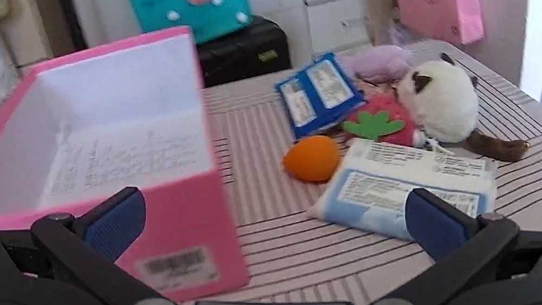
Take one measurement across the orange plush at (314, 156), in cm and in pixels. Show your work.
Real span ≈ 4.5 cm
Edges: (300, 180), (326, 136)
Span in pixels = √((326 − 300)² + (180 − 136)²) = 51 px
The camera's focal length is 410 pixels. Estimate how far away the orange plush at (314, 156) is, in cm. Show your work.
Depth = focal length × real span ÷ span in pixels = 410 × 4.5 ÷ 51 = 36.2 cm
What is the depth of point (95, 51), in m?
0.44
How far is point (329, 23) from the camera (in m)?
1.38
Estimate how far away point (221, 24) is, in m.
1.08
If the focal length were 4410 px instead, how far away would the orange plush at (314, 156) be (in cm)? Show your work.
Depth = focal length × real span ÷ span in pixels = 4410 × 4.5 ÷ 51 = 389.1 cm
